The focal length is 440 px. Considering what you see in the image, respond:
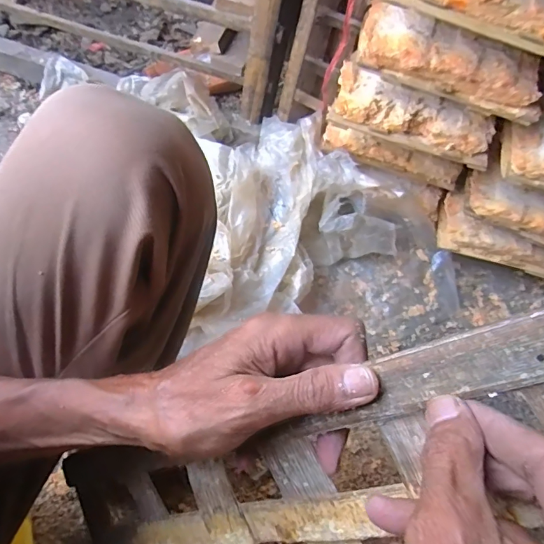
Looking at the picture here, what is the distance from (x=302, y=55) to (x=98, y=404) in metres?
0.601

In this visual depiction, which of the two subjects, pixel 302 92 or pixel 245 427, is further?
pixel 302 92

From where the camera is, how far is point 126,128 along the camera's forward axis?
0.754 ft

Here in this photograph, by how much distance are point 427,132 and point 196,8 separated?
37.9cm

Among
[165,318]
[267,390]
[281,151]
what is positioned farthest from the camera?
[281,151]

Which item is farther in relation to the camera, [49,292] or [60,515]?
[60,515]

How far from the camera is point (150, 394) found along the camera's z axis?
0.768ft

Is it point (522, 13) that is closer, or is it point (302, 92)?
point (522, 13)

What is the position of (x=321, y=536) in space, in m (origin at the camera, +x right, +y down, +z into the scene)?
(0.027, 0.152, 0.246)

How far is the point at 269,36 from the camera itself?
26.25 inches

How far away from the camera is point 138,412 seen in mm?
233

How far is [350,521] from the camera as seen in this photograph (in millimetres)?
238

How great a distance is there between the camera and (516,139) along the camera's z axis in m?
0.659

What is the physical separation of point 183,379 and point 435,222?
667 mm

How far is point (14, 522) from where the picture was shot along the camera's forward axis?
0.383 metres

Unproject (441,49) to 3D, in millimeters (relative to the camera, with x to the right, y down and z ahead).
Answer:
(197, -261, 570)

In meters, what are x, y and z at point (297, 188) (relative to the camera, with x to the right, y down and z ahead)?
(0.037, -0.135, 0.755)

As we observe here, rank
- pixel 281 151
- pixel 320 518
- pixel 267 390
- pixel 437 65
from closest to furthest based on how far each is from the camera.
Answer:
1. pixel 267 390
2. pixel 320 518
3. pixel 437 65
4. pixel 281 151

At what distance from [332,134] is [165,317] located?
47.8cm

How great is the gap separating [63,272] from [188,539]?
20.9 centimetres

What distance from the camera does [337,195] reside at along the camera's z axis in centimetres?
73.4

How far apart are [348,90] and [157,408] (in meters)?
0.553

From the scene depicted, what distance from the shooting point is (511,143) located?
2.180 ft
